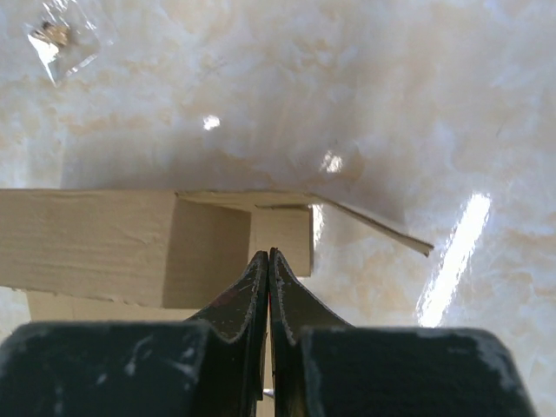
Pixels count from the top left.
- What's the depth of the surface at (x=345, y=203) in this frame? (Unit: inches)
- 8.4 inches.
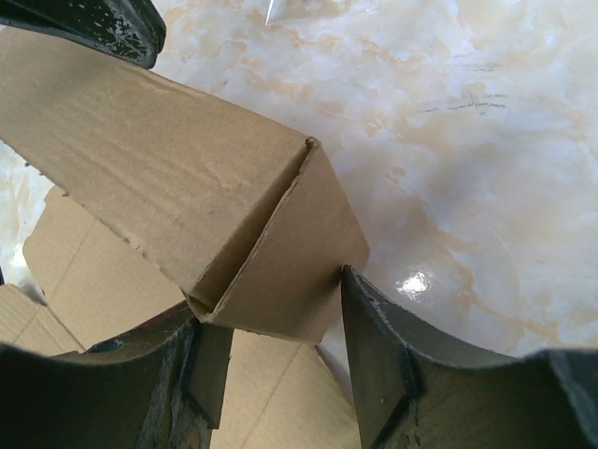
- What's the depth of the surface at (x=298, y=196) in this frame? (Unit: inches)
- 3.7 inches.
